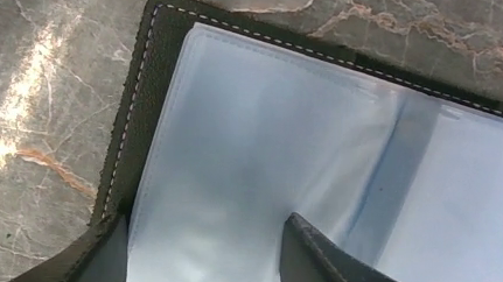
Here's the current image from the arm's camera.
Depth to the card holder @ (473, 196), please. (Unit: m) -> It's roughly 0.145 metres from the lens.
Where is the card holder @ (473, 196) left-right relative to the gripper fingers, and how far? (Unit: m) -> Close to 0.078 metres right.
